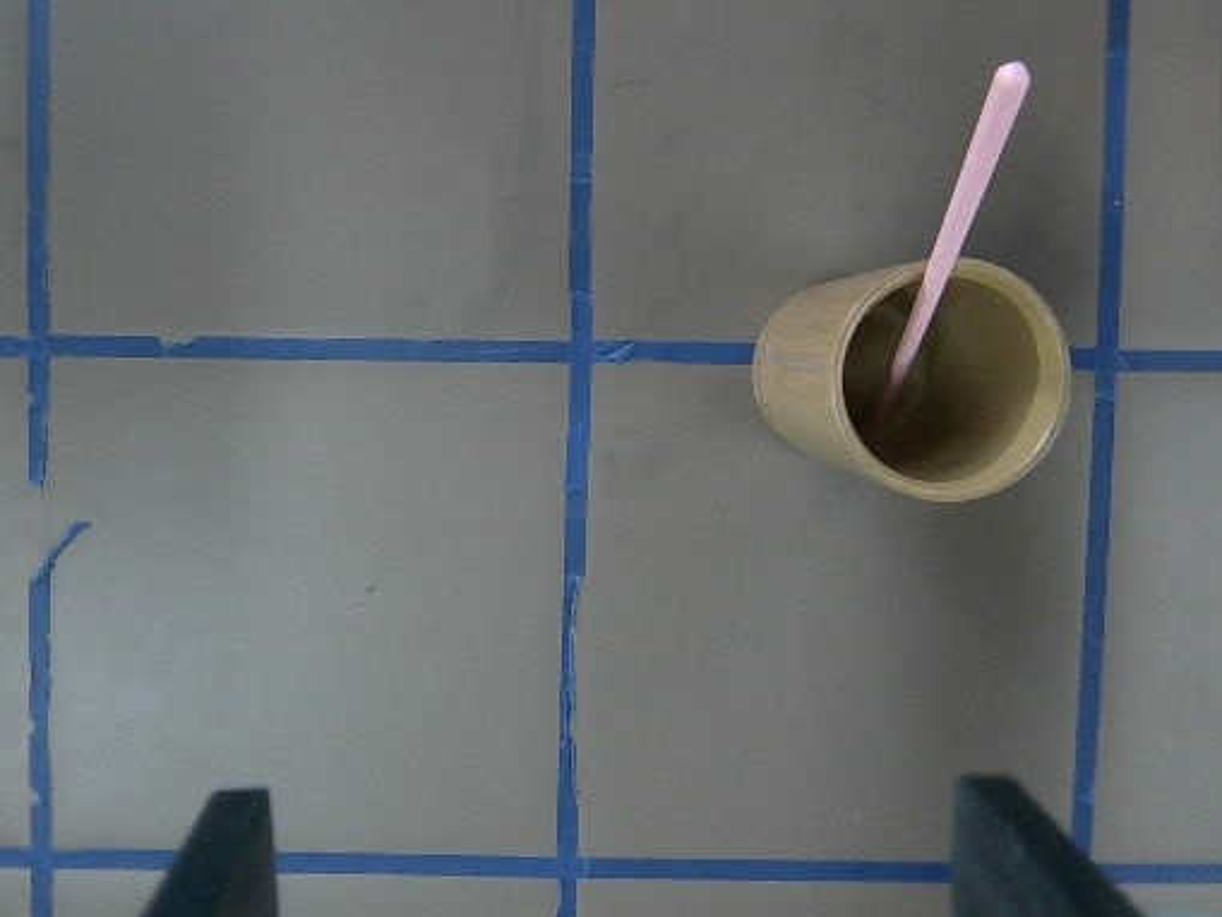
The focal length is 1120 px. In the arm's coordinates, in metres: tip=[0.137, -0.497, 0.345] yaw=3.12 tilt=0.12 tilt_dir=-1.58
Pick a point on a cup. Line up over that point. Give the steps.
Cup: at (975, 421)
Where the gripper would land: (555, 534)
Gap right in the picture ≈ 0.161 m
Gap up in the picture ≈ 0.048 m
Picture right, in the arm's axes = (cos(yaw), sin(yaw)) = (cos(3.12), sin(3.12)) = (-1.000, 0.022)
Picture up, in the arm's axes = (-sin(yaw), cos(yaw)) = (-0.022, -1.000)
Move = gap right × picture right + gap up × picture up = 0.161 × (-1.000, 0.022) + 0.048 × (-0.022, -1.000) = (-0.162, -0.044) m
New position = tip + move = (0.137, -0.497) + (-0.162, -0.044) = (-0.025, -0.541) m
Distance to move = √((-0.162)² + (-0.044)²) = 0.168 m
Lined up to begin with (within 0.02 m)? 0.168 ≥ 0.02, so no
